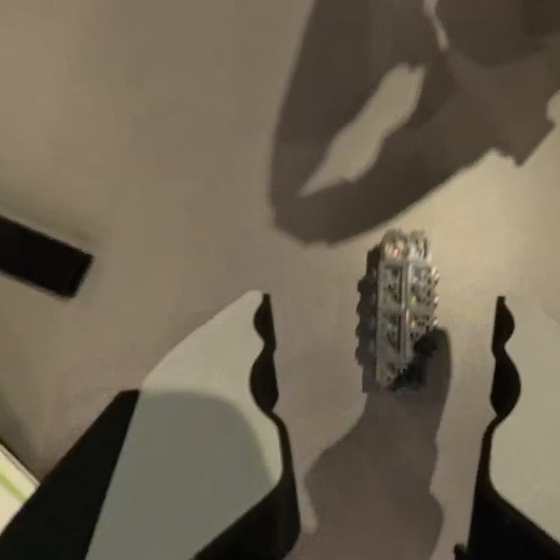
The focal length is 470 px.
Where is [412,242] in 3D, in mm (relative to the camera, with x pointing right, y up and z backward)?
(50, 13, -164)

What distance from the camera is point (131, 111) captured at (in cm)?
18.7

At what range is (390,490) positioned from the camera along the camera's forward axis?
160mm

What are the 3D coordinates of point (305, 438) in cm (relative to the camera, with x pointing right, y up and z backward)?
(1.1, -5.9, -16.6)

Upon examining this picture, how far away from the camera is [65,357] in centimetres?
17.8

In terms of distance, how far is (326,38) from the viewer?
0.185m

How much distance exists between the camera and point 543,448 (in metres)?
0.068

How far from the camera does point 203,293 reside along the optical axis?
0.177 metres

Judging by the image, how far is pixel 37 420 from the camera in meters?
0.175

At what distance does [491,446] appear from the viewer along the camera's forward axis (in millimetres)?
70

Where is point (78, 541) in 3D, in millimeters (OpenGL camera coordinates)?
(-26, -37, -68)

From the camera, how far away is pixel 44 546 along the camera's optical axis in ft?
0.225
